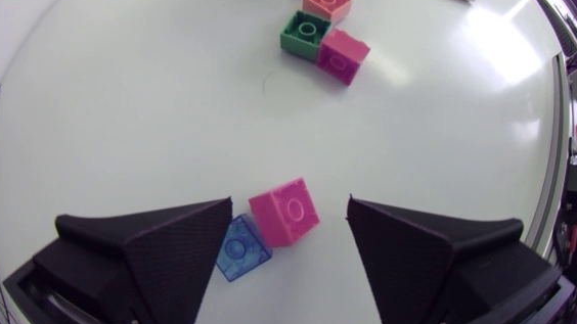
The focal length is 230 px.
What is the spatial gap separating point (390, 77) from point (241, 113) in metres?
0.12

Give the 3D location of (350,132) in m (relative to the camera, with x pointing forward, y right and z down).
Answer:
(0.163, 0.045, -0.021)

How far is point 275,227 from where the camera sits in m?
0.12

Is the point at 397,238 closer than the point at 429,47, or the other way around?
the point at 397,238

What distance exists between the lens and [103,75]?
0.17 metres

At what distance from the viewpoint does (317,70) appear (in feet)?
0.56

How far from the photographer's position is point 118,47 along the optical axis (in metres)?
0.18

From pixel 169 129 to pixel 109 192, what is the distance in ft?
0.26

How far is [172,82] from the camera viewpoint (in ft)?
0.55

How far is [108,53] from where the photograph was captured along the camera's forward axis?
0.579ft

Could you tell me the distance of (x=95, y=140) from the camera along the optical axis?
0.523 feet

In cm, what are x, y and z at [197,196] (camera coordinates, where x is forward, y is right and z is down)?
(15.4, -6.3, 2.5)

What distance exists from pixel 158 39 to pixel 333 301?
0.27 m

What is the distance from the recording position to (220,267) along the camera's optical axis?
0.14 m

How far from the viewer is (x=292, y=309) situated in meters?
0.14

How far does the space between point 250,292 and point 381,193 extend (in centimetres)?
11.5

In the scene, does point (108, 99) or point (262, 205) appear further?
point (108, 99)

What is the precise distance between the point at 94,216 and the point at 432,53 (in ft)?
1.15

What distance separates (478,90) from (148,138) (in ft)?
1.03

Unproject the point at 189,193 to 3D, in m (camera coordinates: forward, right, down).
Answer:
(0.154, -0.070, 0.023)

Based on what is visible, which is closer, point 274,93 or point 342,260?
point 342,260

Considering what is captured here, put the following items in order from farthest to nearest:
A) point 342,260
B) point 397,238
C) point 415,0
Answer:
point 415,0 → point 342,260 → point 397,238

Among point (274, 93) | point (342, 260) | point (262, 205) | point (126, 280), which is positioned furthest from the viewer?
point (274, 93)
